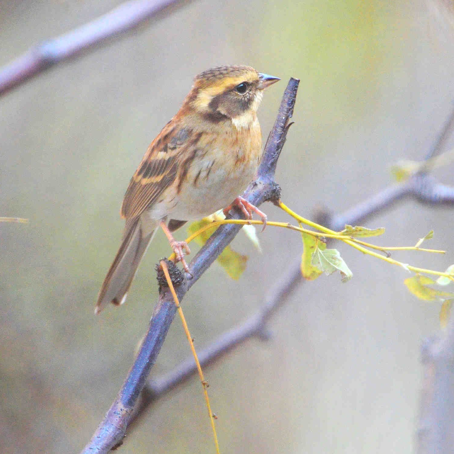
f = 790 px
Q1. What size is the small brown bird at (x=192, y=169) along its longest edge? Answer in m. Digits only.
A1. 0.158

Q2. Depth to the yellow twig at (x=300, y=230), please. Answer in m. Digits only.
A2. 0.312

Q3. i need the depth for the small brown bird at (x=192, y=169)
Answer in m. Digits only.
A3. 0.436

